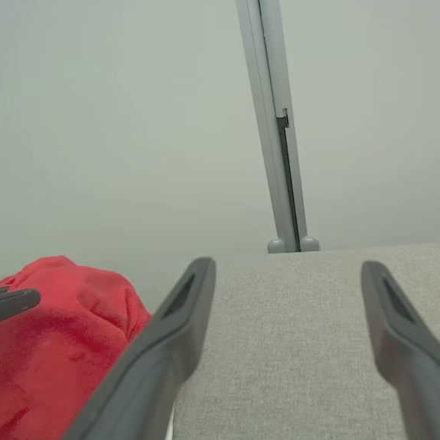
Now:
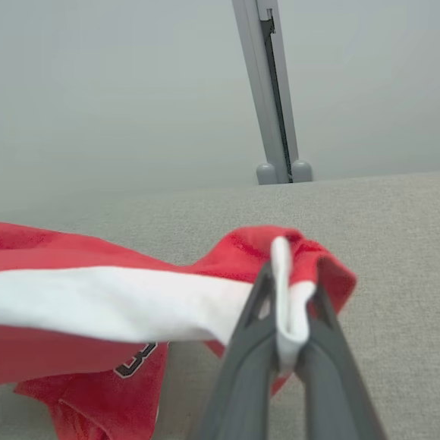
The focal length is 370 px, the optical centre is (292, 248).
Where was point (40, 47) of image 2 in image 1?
[84, 134]
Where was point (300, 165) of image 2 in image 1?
[308, 241]
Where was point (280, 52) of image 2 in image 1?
[293, 143]
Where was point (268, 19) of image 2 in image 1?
[284, 116]
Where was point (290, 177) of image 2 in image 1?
[298, 250]
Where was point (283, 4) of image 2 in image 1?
[296, 103]
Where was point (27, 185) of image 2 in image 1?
[51, 255]
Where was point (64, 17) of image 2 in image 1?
[109, 111]
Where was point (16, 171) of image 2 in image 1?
[42, 242]
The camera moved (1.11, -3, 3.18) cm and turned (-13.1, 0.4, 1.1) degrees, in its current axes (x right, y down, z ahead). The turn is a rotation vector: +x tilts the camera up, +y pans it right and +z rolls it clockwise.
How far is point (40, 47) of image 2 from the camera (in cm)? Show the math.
Same point in image 1: (84, 134)
Lens distortion: too large to triangulate
Depth by eye: about 61.9 cm
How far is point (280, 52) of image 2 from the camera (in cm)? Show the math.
Same point in image 1: (293, 143)
Lens distortion: small
With the camera's turn undone = (293, 143) rotated by (13.1, -0.4, -1.1) degrees = (287, 43)
Parallax in y = 43 - 52 = -9 px, too small to triangulate
Depth by eye: about 58.9 cm
